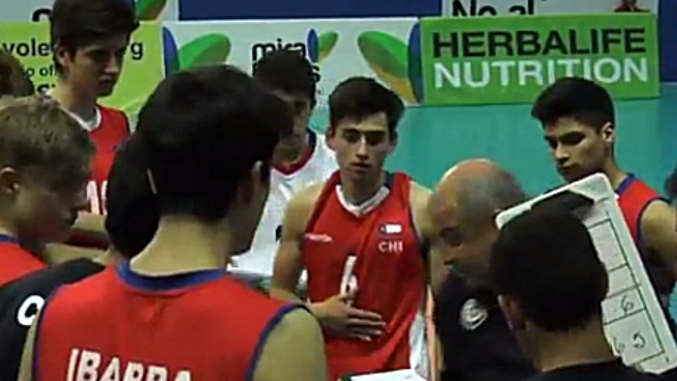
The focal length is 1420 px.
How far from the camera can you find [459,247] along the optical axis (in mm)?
3681

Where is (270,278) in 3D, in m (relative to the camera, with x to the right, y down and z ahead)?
(-0.25, 0.33, 5.30)

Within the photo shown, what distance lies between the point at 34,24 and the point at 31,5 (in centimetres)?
320

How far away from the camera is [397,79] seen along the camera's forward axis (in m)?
19.3

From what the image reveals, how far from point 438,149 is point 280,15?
26.7 feet

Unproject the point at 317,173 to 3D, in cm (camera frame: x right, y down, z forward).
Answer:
(-8, -7, 565)

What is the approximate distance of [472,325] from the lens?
12.5ft

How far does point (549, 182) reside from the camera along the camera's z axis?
12.4 m

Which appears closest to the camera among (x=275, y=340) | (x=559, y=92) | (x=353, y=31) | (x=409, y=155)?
(x=275, y=340)

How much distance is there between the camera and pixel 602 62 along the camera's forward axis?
2041cm

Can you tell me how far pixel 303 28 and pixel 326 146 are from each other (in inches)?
528

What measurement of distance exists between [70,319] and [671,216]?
2.60 m

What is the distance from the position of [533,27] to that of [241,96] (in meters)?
18.4

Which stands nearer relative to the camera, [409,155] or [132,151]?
[132,151]

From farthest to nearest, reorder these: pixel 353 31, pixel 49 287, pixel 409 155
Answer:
1. pixel 353 31
2. pixel 409 155
3. pixel 49 287

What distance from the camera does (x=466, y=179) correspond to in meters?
3.73

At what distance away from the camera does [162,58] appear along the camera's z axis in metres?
17.8

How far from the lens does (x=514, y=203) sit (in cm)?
372

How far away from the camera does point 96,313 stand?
2.30 m

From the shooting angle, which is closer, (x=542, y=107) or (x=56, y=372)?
(x=56, y=372)

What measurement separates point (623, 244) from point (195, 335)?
111 cm

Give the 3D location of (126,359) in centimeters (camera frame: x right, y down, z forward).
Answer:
(-34, 27, 226)

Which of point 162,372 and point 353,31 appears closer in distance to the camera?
point 162,372
